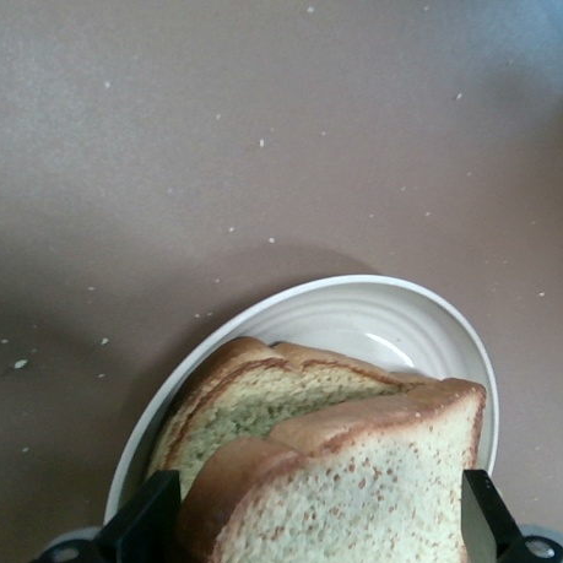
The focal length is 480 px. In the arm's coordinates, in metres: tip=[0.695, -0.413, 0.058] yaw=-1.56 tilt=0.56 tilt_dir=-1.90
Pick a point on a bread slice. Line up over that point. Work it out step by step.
Bread slice: pixel (254, 385)
Where the gripper would land: (322, 479)
Offset right in the image ≈ -0.009 m
Offset up in the image ≈ 0.021 m
Image right, in the arm's axes = (cos(yaw), sin(yaw)) = (cos(-1.56), sin(-1.56)) = (0.011, -1.000)
Image up, in the arm's axes = (-sin(yaw), cos(yaw)) = (1.000, 0.011)
Move = offset right * image right + offset up * image up = -0.009 * (0.011, -1.000) + 0.021 * (1.000, 0.011) = (0.021, 0.009) m
Goal = tip + move = (0.695, -0.413) + (0.021, 0.009) = (0.716, -0.404) m
Length of the move = sqrt(0.021^2 + 0.009^2) = 0.023 m
Lined up already (within 0.02 m)? 0.023 >= 0.02, so no
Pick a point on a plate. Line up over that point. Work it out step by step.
Plate: pixel (388, 321)
Where the gripper would land: (322, 479)
Offset right in the image ≈ 0.066 m
Offset up in the image ≈ 0.030 m
Image right, in the arm's axes = (cos(yaw), sin(yaw)) = (cos(-1.56), sin(-1.56)) = (0.011, -1.000)
Image up, in the arm's axes = (-sin(yaw), cos(yaw)) = (1.000, 0.011)
Move = offset right * image right + offset up * image up = 0.066 * (0.011, -1.000) + 0.030 * (1.000, 0.011) = (0.031, -0.066) m
Goal = tip + move = (0.695, -0.413) + (0.031, -0.066) = (0.726, -0.479) m
Length of the move = sqrt(0.031^2 + (-0.066)^2) = 0.073 m
Lined up already (within 0.02 m)? 0.073 >= 0.02, so no
